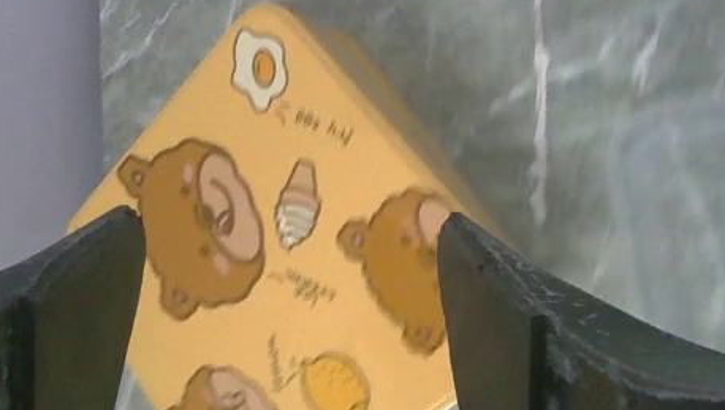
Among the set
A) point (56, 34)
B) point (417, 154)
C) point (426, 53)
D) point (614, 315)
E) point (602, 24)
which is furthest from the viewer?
point (56, 34)

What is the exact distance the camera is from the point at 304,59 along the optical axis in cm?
28.2

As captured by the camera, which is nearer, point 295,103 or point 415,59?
point 295,103

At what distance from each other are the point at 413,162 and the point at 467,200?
0.119 ft

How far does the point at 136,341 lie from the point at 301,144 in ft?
0.45

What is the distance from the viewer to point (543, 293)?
0.10 metres

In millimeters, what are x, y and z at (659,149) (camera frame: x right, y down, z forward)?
(122, -24, 290)

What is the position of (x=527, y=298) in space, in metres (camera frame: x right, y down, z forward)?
(0.022, 0.012, 0.096)

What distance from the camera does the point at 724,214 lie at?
0.924 ft

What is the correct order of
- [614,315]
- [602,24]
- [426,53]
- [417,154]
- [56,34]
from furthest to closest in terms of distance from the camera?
[56,34]
[426,53]
[602,24]
[417,154]
[614,315]

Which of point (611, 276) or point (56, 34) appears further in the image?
point (56, 34)

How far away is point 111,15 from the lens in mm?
422

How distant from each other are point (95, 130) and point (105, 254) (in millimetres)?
370

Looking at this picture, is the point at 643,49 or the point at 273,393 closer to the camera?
the point at 643,49

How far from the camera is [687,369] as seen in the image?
0.227 feet

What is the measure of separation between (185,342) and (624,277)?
0.654 feet

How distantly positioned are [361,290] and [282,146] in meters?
0.07

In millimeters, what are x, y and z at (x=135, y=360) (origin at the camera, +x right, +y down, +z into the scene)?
(-114, 77, 342)

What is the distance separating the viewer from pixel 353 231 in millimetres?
285

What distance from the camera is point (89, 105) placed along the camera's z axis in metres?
0.45

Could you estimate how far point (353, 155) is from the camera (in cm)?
28.0

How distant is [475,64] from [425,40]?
0.093ft

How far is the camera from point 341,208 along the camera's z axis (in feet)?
0.94
